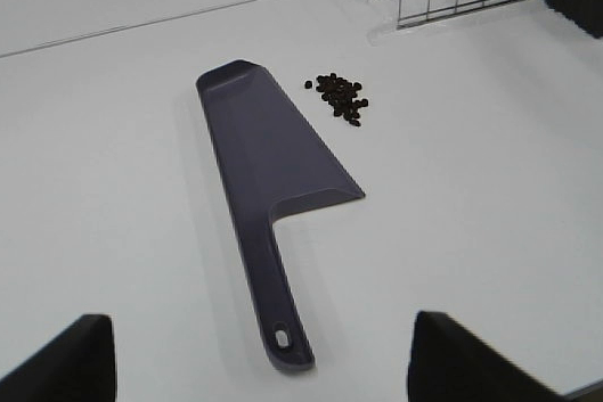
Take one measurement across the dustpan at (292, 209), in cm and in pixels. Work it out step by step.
Real span ≈ 11.5 cm
Edge pixels: (234, 225), (362, 192)
Span in pixels = sqrt((362 - 234)^2 + (225 - 192)^2) = 132 px
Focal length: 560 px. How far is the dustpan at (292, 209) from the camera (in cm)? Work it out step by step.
Distance from the camera = focal length * real span / span in pixels = 560 * 11.5 / 132 = 48.8 cm
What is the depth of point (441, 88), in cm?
57.4
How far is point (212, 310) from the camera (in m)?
0.424
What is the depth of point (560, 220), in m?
0.455
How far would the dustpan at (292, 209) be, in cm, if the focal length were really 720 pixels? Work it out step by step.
Distance from the camera = focal length * real span / span in pixels = 720 * 11.5 / 132 = 62.7 cm
